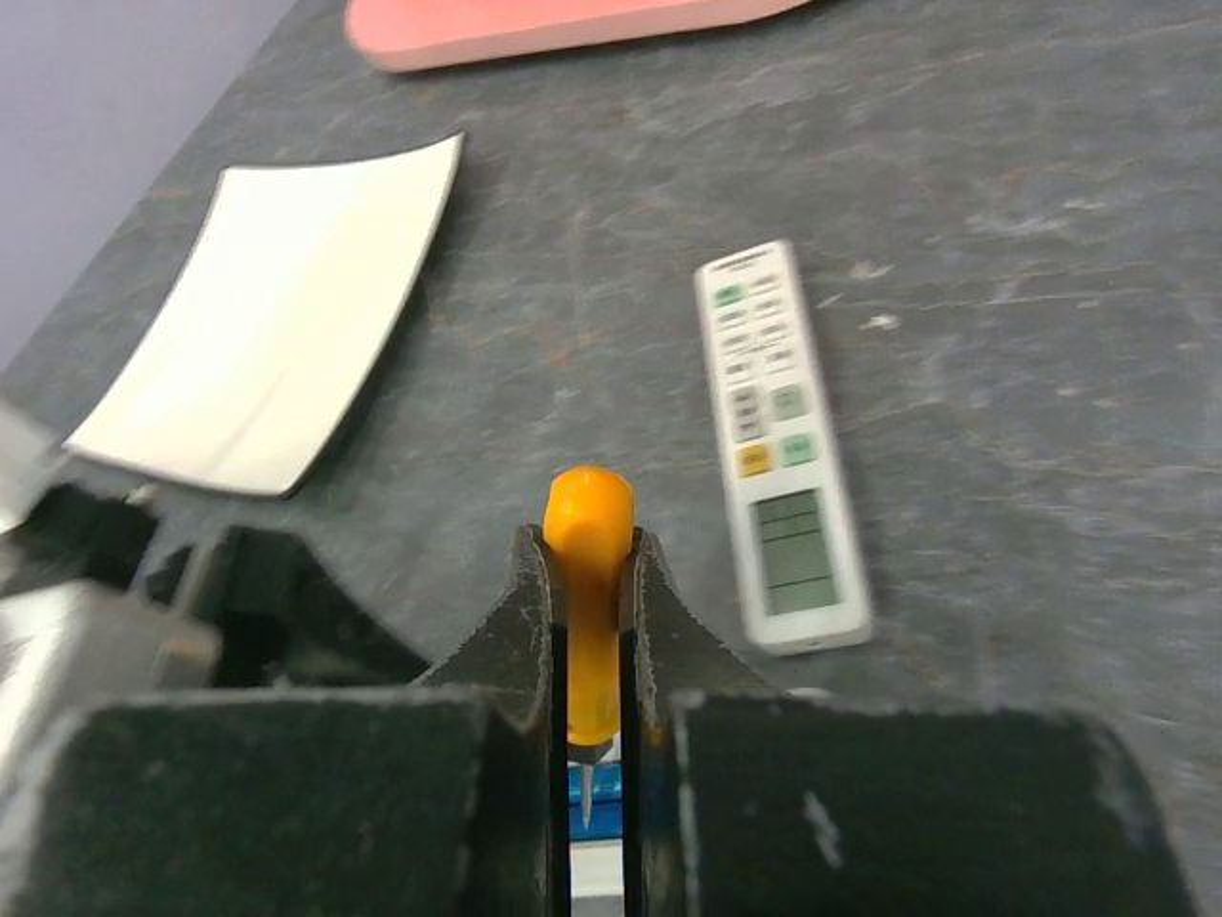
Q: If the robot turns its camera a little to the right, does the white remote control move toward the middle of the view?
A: Yes.
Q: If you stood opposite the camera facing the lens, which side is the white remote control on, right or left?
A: Left.
